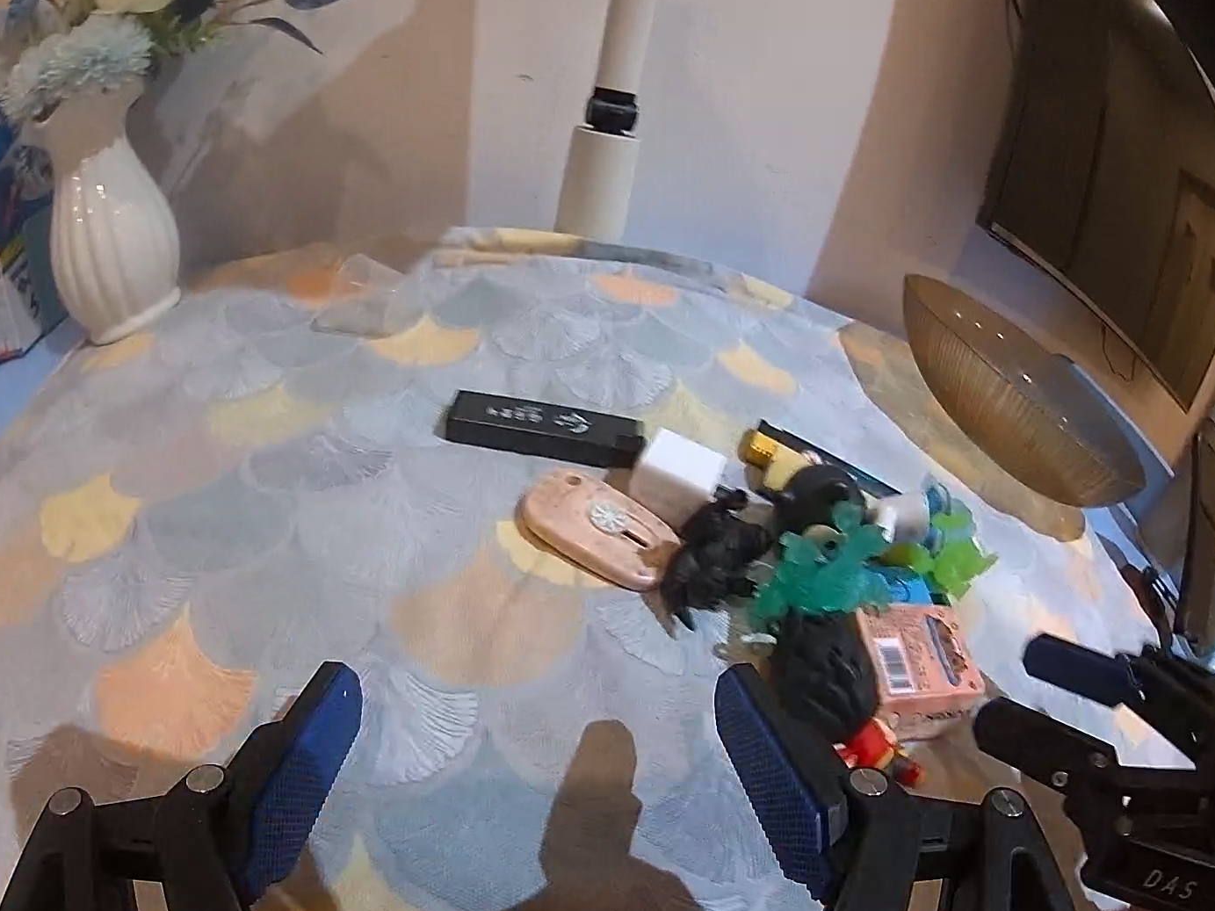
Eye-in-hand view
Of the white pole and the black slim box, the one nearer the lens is the black slim box.
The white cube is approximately 2.8 cm in width.
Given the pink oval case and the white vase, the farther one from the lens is the white vase.
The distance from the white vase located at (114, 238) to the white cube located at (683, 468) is 33.4 cm.
